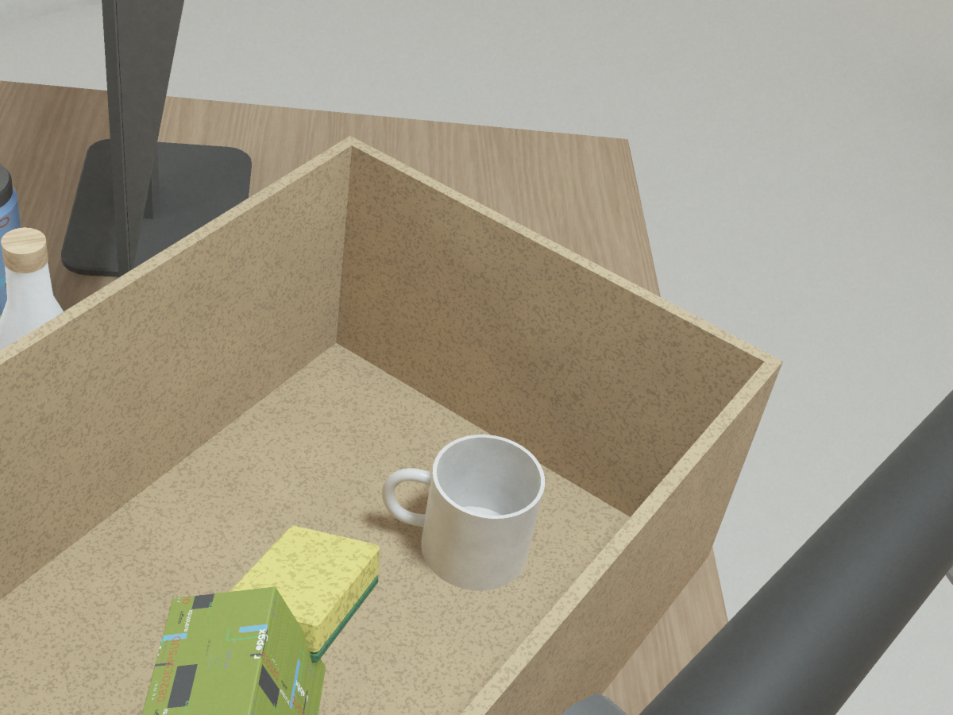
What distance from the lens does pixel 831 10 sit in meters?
4.013

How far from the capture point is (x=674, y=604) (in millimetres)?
1077

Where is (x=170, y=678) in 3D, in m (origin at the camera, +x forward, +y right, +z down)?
(0.722, -0.164, 0.172)

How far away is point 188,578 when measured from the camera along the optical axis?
103.0cm

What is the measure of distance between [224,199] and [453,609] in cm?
54.4

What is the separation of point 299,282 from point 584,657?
42.7 centimetres

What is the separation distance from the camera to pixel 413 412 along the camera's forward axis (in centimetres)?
119.4

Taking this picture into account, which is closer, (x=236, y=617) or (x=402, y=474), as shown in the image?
(x=236, y=617)

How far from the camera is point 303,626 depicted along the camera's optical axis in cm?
77.7

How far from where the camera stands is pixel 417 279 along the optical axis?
3.740 ft

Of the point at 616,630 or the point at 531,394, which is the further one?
the point at 531,394

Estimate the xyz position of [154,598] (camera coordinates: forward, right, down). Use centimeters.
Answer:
(101.3, -24.1, 18.1)

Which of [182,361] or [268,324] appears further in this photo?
[268,324]

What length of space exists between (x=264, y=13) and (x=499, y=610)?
2.809 metres

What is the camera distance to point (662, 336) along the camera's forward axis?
1.013 metres

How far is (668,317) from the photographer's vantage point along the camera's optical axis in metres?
1.001

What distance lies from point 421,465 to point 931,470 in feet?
1.990

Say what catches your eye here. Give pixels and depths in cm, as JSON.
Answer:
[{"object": "sponge", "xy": [317, 581], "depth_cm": 81.4}]
